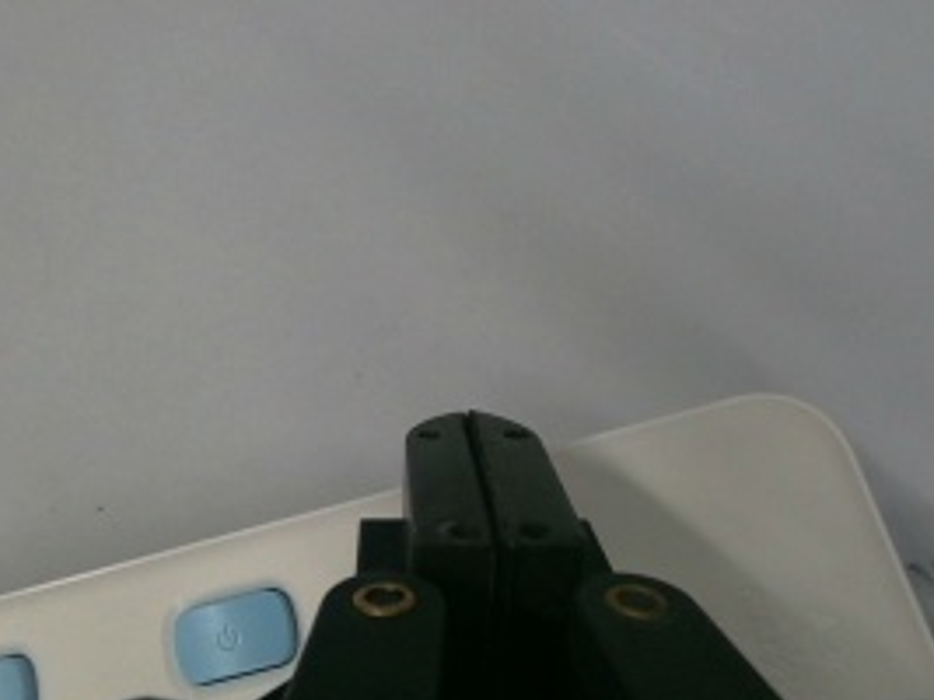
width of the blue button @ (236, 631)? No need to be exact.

1 centimetre.

